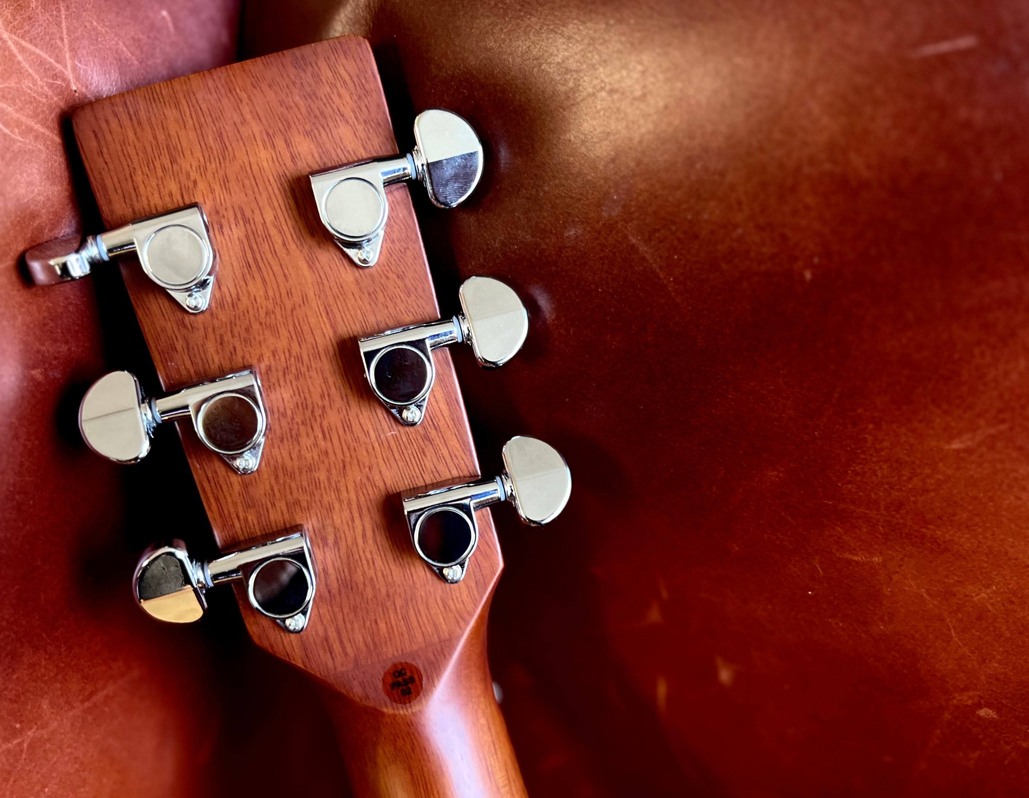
Query: distance from camera to the metal tuner housing at column 152, row 246 (centimetres)? Leave out the unit.
Result: 30.5
Query: Give me the range from the camera to the surface at column 558, row 330. Report lengths in centimetres. Leave out the unit.
Result: 33.1
Query: Find the real distance, not the image one, between the surface at column 727, row 235 and the metal tuner housing at column 152, row 246. Report lengths in centimetres. Leave out the unit.
Result: 14.4
